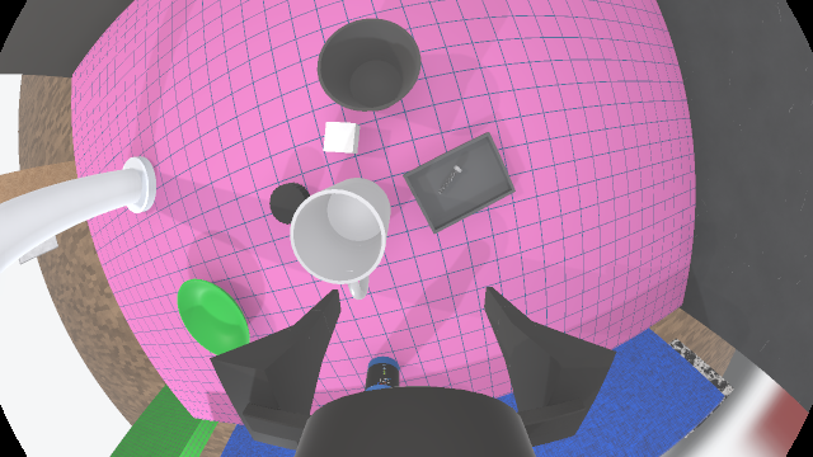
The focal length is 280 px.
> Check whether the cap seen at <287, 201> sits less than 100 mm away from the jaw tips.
No.
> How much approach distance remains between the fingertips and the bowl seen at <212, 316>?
16.2 cm.
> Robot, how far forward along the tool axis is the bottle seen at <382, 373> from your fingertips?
13.9 cm.
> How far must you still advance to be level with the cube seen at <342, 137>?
13.8 cm.
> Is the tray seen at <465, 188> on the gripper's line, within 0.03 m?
No.
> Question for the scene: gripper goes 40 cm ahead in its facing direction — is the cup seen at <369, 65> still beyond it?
No.
